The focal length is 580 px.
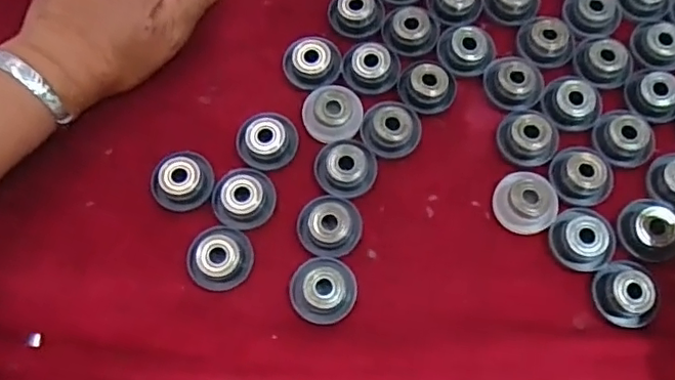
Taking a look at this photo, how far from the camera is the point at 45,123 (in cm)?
30.0

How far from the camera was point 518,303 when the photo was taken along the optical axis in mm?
295

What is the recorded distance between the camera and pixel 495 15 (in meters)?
0.357

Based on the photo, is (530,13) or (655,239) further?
(530,13)

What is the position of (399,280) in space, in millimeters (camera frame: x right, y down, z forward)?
(33, 47, 301)

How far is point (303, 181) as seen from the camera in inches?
12.57

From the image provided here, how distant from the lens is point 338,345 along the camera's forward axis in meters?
0.290

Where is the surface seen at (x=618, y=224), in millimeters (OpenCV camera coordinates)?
(149, 19, 306)

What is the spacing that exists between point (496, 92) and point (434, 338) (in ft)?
0.481

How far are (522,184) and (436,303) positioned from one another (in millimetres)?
77

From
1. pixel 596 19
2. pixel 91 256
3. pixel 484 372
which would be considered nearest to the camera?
pixel 484 372

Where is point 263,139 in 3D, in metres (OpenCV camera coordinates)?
(-0.040, -0.027, 0.319)

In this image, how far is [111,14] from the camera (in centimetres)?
31.2

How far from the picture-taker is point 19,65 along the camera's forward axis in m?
0.299

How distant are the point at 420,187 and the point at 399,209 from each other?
1.8 centimetres

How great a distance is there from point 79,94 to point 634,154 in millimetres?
305

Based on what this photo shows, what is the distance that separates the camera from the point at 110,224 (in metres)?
0.317

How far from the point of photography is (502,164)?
1.066 feet

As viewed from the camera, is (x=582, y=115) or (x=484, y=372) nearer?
(x=484, y=372)

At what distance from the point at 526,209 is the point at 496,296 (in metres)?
0.049

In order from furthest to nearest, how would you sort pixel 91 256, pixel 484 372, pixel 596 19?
pixel 596 19, pixel 91 256, pixel 484 372

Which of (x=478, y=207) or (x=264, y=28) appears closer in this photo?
(x=478, y=207)

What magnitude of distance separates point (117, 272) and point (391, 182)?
0.155 meters
